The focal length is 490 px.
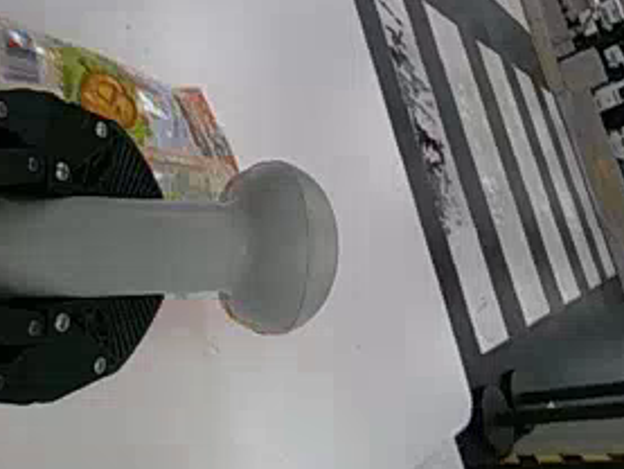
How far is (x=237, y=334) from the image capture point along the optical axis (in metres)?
0.377

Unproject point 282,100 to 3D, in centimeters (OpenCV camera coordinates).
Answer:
(-3.1, -14.0, 51.3)

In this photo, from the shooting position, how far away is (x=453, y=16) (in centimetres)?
375.2

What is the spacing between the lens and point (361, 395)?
0.463 metres

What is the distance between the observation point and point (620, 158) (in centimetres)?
800.5

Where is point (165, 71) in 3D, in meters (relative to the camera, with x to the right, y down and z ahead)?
(-0.121, -0.136, 0.408)

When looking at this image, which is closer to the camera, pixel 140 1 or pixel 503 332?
pixel 140 1

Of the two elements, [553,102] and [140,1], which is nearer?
[140,1]

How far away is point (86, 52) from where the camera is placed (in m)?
0.281

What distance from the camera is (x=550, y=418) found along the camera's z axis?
205.8 centimetres

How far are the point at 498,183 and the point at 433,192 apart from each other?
108.2 cm

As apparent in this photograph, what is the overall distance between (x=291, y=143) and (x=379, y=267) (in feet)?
0.553

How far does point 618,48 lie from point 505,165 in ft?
19.502

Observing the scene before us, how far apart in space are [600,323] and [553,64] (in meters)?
3.234

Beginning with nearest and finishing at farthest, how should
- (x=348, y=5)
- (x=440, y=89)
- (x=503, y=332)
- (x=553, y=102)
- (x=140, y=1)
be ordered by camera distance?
1. (x=140, y=1)
2. (x=348, y=5)
3. (x=503, y=332)
4. (x=440, y=89)
5. (x=553, y=102)

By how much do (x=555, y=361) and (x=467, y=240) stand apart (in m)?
1.193

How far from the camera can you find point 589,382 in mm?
3596

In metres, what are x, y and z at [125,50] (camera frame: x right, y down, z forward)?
(-0.146, -0.143, 0.383)

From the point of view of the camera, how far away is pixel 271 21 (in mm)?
545

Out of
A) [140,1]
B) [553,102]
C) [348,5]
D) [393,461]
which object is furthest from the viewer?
[553,102]

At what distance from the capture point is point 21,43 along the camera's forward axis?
0.249 metres

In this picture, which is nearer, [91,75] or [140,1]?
[91,75]

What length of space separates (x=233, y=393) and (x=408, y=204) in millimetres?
379
